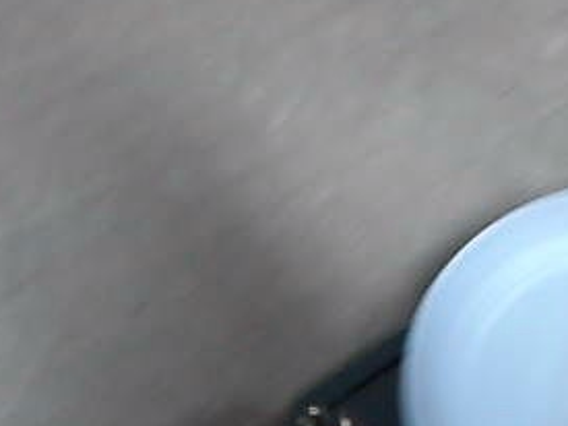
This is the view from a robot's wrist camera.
(1) Point to a plate, then give the depth in mm.
Solution: x=482, y=356, 407 mm
(2) Tell me the distance from the camera to the surface at x=129, y=364. (Unit: mm) Digits only.
Solution: 443
(3) Which object, the surface at x=60, y=94 or the surface at x=48, y=344, has more distance to the camera?
Solution: surface at x=60, y=94
